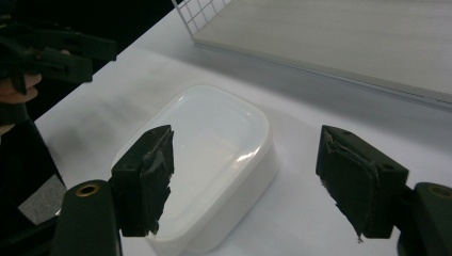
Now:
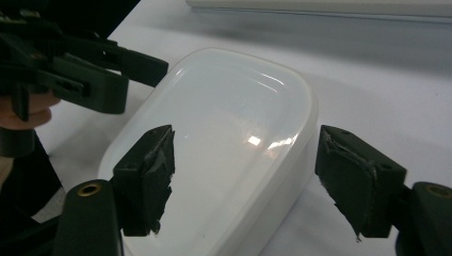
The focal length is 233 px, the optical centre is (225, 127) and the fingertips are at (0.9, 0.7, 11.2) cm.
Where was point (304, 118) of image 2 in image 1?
[262, 141]
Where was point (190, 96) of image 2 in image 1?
[187, 118]
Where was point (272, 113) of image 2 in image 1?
[242, 136]
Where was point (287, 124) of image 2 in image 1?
[251, 143]
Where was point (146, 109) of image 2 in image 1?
[152, 123]
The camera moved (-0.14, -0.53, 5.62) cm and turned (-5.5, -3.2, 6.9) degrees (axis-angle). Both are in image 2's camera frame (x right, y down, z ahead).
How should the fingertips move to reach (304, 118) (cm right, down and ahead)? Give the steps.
In image 1: (262, 141)
Lens distortion: small
Corrected for the turn = (262, 141) rotated by (5.5, 3.2, -6.9) degrees = (276, 113)
Parallax in x = 276 - 304 = -28 px
Pixels from centre = 276 - 225 = 51 px
Depth = (focal length · move right - pixels from centre · move ahead) / parallax = (233 · (-0.14) - 51 · 5.62) / (-28) = (-32.62 - 286.62) / (-28) = -319.24 / (-28) = 11.4 cm
Right of the camera = (x - centre x) · depth / focal length = (304 - 225) · 11.4 / 233 = 3.9 cm
Down from the camera = (y - centre y) · depth / focal length = (118 - 127) · 11.4 / 233 = -0.4 cm
Offset = (right, down, depth) - fingertips = (3.9, -0.4, 11.4) - (0.9, 0.7, 11.2) = (3.0, -1.1, 0.2) cm
Between the fingers? maybe
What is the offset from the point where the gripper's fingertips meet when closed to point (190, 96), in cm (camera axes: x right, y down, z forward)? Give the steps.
In image 1: (187, 118)
Lens distortion: small
Corrected for the turn = (187, 118) rotated by (5.5, 3.2, -6.9) degrees = (198, 100)
Parallax in x = 198 - 190 = 8 px, too small to triangulate
Estimated depth ≈ 15.0 cm
Right of the camera = (x - centre x) · depth / focal length = (190 - 225) · 15.0 / 233 = -2.3 cm
Down from the camera = (y - centre y) · depth / focal length = (96 - 127) · 15.0 / 233 = -2.0 cm
Offset = (right, down, depth) - fingertips = (-2.3, -2.0, 15.0) - (0.9, 0.7, 11.2) = (-3.2, -2.7, 3.8) cm
Between the fingers? no
